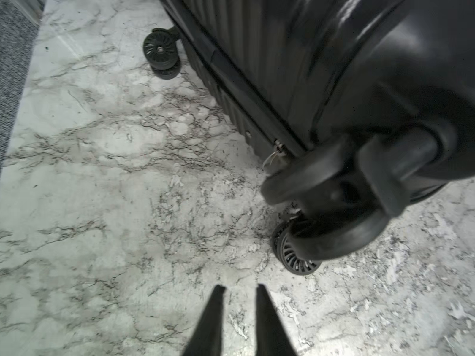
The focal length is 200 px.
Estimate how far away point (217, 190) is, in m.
0.29
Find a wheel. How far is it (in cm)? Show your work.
Pixel: (158, 45)
Edges: (143, 51), (176, 46)
Size in the image = √((176 - 143)² + (51 - 46)²) = 33 px
Actual size ≈ 5.0 cm
Depth = focal length × actual size / size in the image = 200 × 5.0 / 33 = 30.3 cm
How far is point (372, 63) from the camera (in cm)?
7.3
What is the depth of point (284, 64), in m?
0.11
